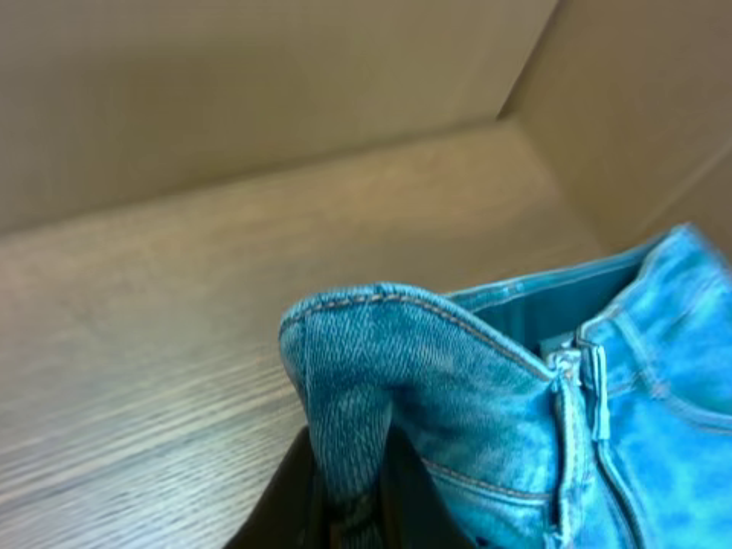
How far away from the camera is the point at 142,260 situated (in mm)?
330

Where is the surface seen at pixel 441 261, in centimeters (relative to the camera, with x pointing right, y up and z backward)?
(5.8, 1.0, -38.3)

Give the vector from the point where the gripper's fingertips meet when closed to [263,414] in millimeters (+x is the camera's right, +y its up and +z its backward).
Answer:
(-61, -52, -210)

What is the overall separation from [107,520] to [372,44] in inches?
12.86

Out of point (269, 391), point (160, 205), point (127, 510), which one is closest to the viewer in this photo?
point (127, 510)

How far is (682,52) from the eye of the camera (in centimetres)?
33.1

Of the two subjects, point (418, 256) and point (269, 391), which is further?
point (418, 256)

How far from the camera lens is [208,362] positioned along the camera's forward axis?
1.019ft

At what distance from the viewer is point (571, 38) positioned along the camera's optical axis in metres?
0.39

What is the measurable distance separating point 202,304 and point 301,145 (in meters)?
0.14

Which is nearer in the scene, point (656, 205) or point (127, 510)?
point (127, 510)

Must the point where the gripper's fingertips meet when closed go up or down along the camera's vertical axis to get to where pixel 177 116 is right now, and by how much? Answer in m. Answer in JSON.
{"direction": "up", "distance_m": 0.133}

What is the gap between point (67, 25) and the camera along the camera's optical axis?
8.81 inches

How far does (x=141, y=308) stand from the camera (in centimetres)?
31.5

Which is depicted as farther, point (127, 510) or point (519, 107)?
point (519, 107)

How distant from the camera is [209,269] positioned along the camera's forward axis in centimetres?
33.8

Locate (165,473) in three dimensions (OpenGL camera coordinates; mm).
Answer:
(-115, -114, -278)

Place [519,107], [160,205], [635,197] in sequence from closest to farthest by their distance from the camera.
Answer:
1. [160,205]
2. [635,197]
3. [519,107]

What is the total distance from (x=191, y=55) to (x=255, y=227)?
0.416ft

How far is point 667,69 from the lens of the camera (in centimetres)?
34.2

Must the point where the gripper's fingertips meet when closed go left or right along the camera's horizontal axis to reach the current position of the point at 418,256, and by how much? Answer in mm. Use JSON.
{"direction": "right", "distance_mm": 43}

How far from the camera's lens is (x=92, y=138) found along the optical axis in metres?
0.29

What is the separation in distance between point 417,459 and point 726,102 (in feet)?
1.17

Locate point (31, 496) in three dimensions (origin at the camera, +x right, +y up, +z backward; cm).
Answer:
(-18.0, -11.9, -25.8)

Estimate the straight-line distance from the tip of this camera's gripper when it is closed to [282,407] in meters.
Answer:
0.23

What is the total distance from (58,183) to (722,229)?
17.52 inches

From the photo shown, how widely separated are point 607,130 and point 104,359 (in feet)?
1.31
